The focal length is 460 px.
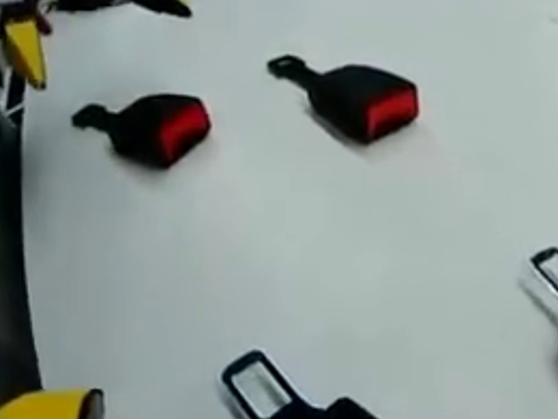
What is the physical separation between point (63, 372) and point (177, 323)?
0.210 ft

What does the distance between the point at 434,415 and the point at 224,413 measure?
0.274 feet

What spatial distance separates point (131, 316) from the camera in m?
0.213

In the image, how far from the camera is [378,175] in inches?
10.41

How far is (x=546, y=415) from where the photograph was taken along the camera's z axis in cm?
14.2

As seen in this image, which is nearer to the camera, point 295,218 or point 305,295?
point 305,295

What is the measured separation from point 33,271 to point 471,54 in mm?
398

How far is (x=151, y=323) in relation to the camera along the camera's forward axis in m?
0.209

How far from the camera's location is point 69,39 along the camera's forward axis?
0.597 m

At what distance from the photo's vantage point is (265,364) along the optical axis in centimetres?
18.1

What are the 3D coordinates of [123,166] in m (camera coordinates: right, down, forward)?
(-0.113, -0.030, 0.313)

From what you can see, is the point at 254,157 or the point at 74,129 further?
the point at 74,129

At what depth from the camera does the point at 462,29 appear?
1.386ft

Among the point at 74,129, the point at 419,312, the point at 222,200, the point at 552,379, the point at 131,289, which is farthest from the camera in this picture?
the point at 74,129

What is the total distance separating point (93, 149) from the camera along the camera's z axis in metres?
0.339

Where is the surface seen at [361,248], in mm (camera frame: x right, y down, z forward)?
(42, 20, 225)

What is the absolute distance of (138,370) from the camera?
0.189m

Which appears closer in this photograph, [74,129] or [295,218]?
[295,218]

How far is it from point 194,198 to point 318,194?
7.6 centimetres

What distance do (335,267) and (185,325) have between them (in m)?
0.078

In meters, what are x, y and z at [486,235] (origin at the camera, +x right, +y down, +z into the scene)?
(0.107, 0.014, 0.217)

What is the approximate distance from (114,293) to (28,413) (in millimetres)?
145

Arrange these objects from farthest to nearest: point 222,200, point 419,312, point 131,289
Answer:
point 222,200 → point 131,289 → point 419,312
